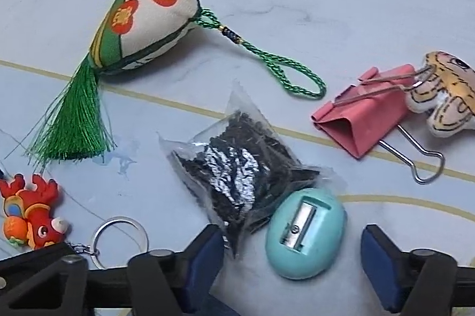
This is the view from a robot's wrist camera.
Question: the teal egg-shaped pencil sharpener at <306, 229> broader than 5 cm
True or false?
Answer: false

Question: Estimate the true distance between the teal egg-shaped pencil sharpener at <306, 229> and the pink binder clip at <362, 116>.
Answer: Looks like 6.0 cm.

Question: distance camera the teal egg-shaped pencil sharpener at <306, 229>
Answer: About 15.7 cm from the camera.

